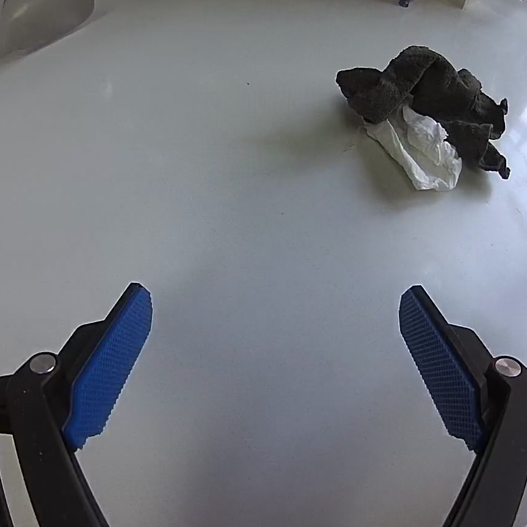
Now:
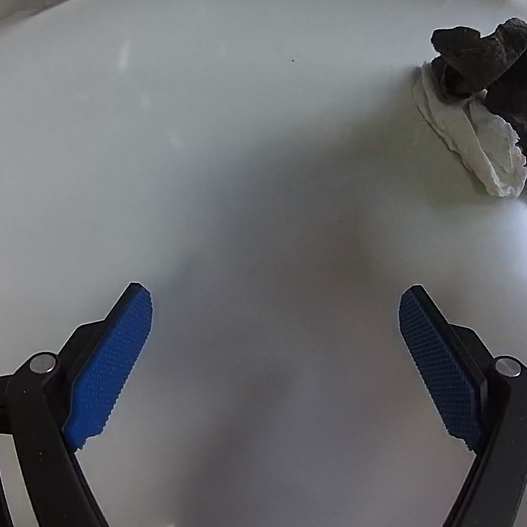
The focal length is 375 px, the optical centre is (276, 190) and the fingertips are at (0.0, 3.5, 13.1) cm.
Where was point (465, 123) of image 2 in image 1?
[389, 130]
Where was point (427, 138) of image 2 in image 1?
[367, 142]
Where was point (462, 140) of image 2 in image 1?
[387, 143]
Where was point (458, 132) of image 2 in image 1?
[384, 137]
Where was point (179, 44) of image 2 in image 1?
[155, 76]
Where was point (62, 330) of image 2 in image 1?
[64, 333]
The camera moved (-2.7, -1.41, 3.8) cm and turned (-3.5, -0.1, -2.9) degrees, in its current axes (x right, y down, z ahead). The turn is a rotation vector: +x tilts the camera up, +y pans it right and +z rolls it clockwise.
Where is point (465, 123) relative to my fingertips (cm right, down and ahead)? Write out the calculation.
In image 1: (389, 130)
Lens distortion: too large to triangulate
Depth by eye: about 20.0 cm
Right of the camera: about 11.2 cm
Down from the camera: about -3.9 cm
Offset = (right, down, depth) - fingertips = (11.2, -3.9, 20.0) - (0.0, 3.5, 13.1) = (11.2, -7.4, 6.9) cm
Between the fingers? no
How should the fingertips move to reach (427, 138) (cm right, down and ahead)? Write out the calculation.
In image 1: (367, 142)
Lens distortion: too large to triangulate
Depth by eye: about 21.7 cm
Right of the camera: about 9.3 cm
Down from the camera: about -3.2 cm
Offset = (right, down, depth) - fingertips = (9.3, -3.2, 21.7) - (0.0, 3.5, 13.1) = (9.3, -6.7, 8.6) cm
Between the fingers? no
